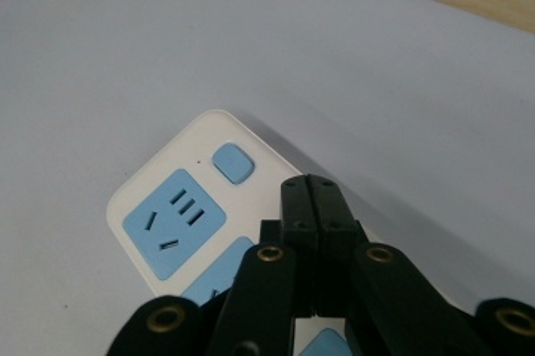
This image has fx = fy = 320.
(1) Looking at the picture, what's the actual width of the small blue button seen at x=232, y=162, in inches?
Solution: 0.4
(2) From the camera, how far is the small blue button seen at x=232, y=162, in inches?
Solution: 5.1
